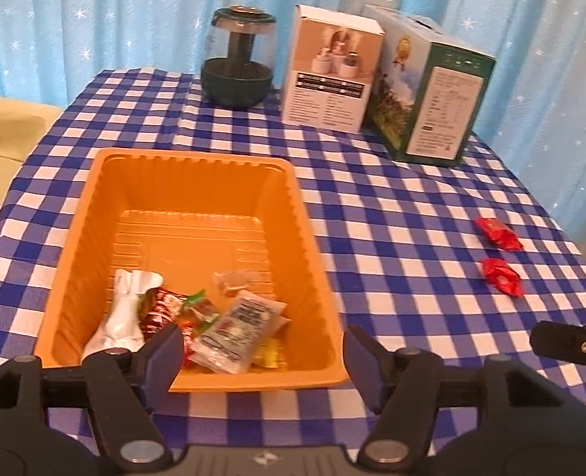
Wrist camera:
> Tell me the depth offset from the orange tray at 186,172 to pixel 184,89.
0.273 m
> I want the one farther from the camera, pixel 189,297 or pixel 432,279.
Pixel 432,279
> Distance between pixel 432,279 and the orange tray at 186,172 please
0.299 m
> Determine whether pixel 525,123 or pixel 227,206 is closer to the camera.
Pixel 227,206
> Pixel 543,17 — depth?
0.745 m
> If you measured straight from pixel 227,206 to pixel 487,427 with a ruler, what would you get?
0.420 m
